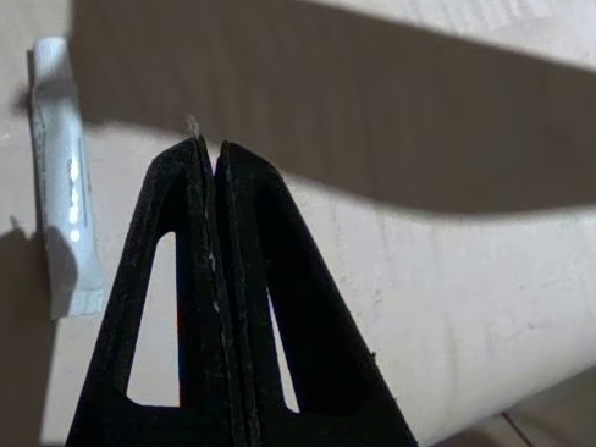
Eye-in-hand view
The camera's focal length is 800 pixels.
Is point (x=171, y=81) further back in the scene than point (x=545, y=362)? no
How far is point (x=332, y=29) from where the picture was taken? The distance between the lens and point (x=332, y=29) is 25.9 cm.
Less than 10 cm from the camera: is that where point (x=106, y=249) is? no
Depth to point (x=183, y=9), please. Point (x=183, y=9) sits 23.3 cm from the camera.
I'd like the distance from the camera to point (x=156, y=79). From the viewpoint of this photo, point (x=156, y=79) is 22.6 cm away.
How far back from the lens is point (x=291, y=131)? The range from the camera to point (x=291, y=131) is 24.7 cm.
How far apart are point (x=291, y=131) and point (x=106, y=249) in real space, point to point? As the crow flies, point (x=291, y=131) to point (x=106, y=249) is 7.0 cm.
